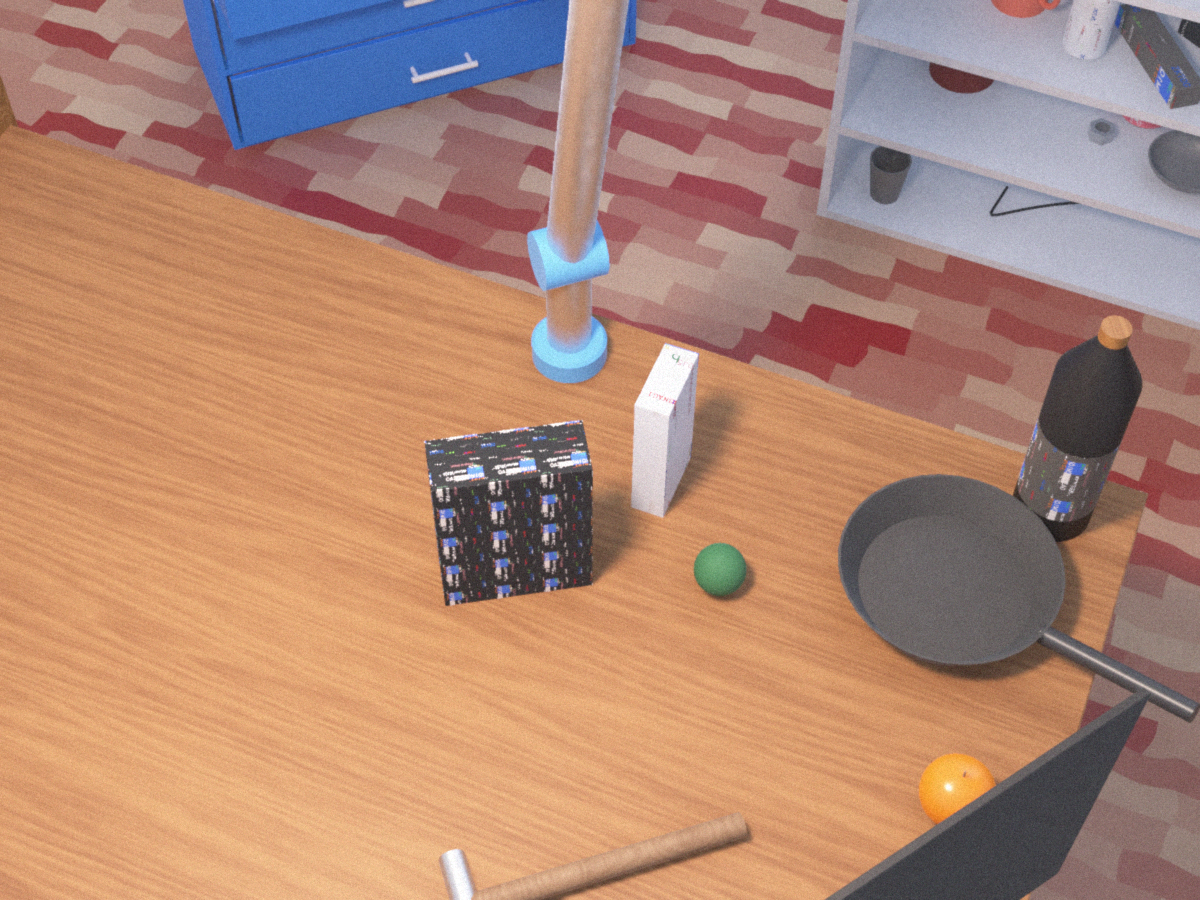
The box seen at 512,511 lies at roughly 1.8 m from the camera.
The distance from the camera to the pan seen at 967,579 is 1.9 m.
The spot at 1055,607 is at a depth of 1.9 m.
The z-distance from the camera to the bottle seen at 1080,430 is 1.8 m.
Seen from the camera, the spot at 739,300 lies at a depth of 3.0 m.
The spot at 475,531 has a depth from the camera of 1.8 m.
